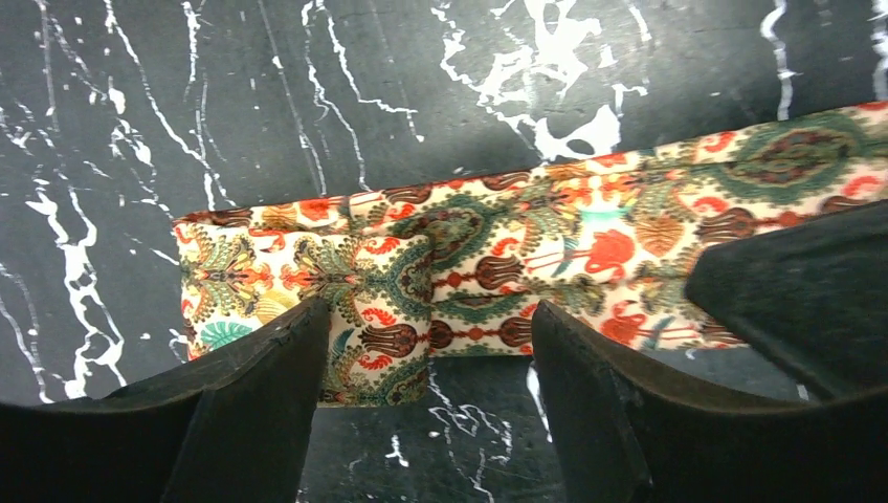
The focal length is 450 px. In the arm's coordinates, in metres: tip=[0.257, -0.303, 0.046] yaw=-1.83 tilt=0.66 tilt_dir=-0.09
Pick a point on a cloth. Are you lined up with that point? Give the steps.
Cloth: at (433, 261)
Where the gripper would land if lowered straight down: (428, 309)
Offset right in the picture ≈ 0.000 m
Offset up in the picture ≈ 0.013 m
Picture right, in the arm's axes = (cos(yaw), sin(yaw)) = (cos(-1.83), sin(-1.83)) = (-0.256, -0.967)
Picture up, in the arm's axes = (-sin(yaw), cos(yaw)) = (0.967, -0.256)
Move = offset right · picture right + offset up · picture up = 0.000 · (-0.256, -0.967) + 0.013 · (0.967, -0.256) = (0.013, -0.003) m
New position = tip + move = (0.257, -0.303) + (0.013, -0.003) = (0.270, -0.306) m
Length of the move = √(0.013² + (-0.003)²) = 0.013 m
Lined up (within 0.02 m)? 0.013 < 0.02, so yes
